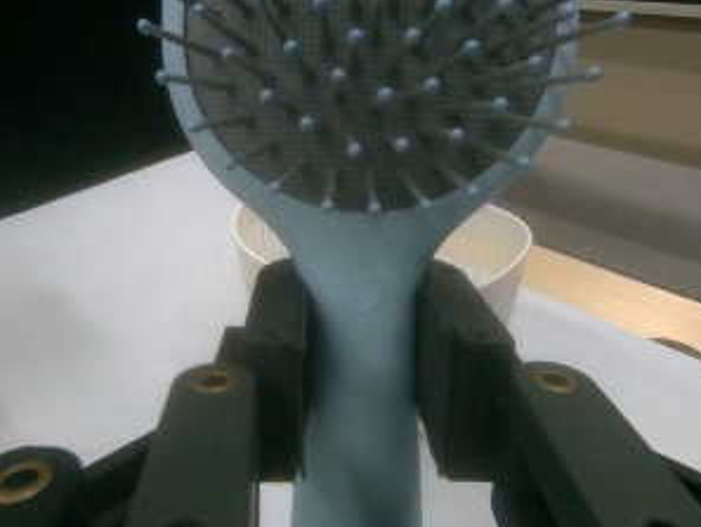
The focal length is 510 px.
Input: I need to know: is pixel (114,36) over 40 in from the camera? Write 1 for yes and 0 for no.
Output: 0
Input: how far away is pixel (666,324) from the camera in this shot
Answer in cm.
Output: 40.6 cm from the camera.
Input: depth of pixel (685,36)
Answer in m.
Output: That's 1.340 m.
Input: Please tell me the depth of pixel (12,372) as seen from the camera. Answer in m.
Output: 0.326 m or so.
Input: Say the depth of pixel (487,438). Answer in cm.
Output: 7.8 cm, roughly.
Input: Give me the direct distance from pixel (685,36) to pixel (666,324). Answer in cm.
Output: Best guess: 126.5 cm.
